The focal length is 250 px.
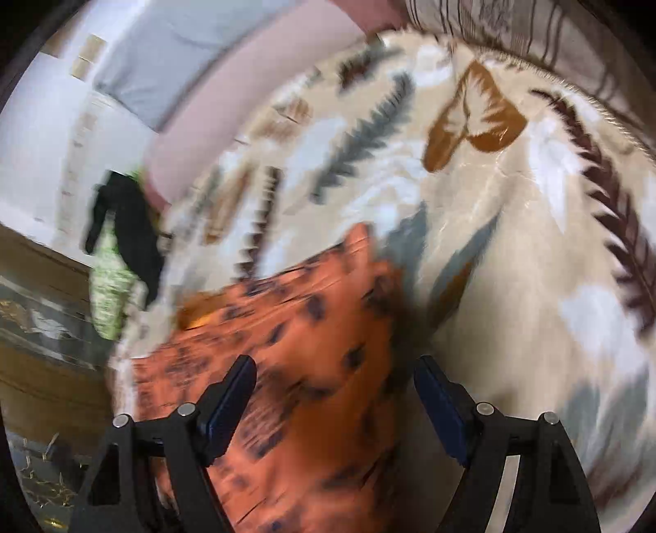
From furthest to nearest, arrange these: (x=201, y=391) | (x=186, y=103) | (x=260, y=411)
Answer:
(x=186, y=103), (x=201, y=391), (x=260, y=411)

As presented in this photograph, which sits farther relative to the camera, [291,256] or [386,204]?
[291,256]

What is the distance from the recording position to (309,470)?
0.364 ft

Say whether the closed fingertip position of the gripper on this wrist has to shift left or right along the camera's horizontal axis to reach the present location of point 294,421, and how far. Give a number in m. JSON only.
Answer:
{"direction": "left", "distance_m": 0.023}

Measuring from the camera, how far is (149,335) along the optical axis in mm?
441

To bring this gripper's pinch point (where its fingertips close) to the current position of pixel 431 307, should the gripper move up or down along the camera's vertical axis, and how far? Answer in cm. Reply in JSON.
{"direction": "up", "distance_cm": 2.6}

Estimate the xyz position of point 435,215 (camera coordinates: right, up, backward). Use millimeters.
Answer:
(66, 46, -146)

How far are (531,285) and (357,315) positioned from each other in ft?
0.303

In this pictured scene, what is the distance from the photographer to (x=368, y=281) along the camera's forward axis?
0.131m

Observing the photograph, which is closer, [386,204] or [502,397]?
[502,397]

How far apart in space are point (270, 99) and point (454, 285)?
482 millimetres

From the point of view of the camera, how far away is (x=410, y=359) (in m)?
0.134

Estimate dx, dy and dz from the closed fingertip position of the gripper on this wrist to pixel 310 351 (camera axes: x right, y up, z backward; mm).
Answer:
(-13, 1, -10)

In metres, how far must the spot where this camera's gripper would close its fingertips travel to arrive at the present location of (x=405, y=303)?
0.054

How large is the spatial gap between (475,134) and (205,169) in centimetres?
56.1

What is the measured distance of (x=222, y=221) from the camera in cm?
36.9

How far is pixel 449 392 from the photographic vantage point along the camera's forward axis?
0.261 feet

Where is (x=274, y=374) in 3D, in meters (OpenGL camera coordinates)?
(-0.037, -0.056, -0.156)

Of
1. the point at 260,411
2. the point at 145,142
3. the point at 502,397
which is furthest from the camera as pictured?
the point at 145,142

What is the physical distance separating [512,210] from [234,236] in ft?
1.055

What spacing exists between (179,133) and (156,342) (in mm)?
480

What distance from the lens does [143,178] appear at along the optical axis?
0.541 m

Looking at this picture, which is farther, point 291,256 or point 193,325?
point 193,325

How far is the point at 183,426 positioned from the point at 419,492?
0.403 ft

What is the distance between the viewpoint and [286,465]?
4.78 inches

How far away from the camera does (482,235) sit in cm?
12.0

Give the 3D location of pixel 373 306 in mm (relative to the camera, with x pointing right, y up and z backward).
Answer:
(21, -9, -126)
